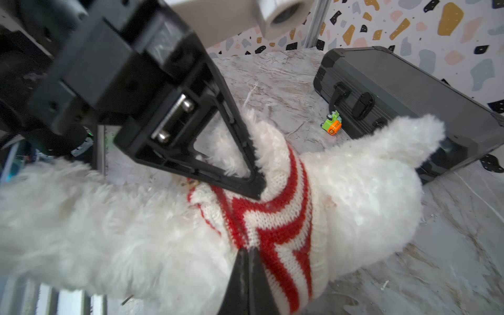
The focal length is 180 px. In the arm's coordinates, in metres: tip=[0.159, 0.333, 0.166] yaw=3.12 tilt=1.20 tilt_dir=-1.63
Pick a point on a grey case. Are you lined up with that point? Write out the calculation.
Grey case: at (370, 84)
Spot straight below the gripper: (234, 293)
Error right in the image: about 0.255 m
Error up in the image: about 0.310 m
Image right, in the arm's axes = (cos(yaw), sin(yaw)) = (cos(3.12), sin(3.12)) = (-1.000, 0.022)
Image up, in the arm's axes = (-sin(yaw), cos(yaw)) = (-0.022, -1.000)
Move = error right * image right + error up * image up = 0.255 * (-1.000, 0.022) + 0.310 * (-0.022, -1.000) = (-0.262, -0.304) m
New position = tip + move = (0.159, 0.333) + (-0.262, -0.304) = (-0.103, 0.029) m
Length of the move = sqrt((-0.262)^2 + (-0.304)^2) = 0.401 m
Lined up (within 0.02 m)? 0.401 >= 0.02, so no
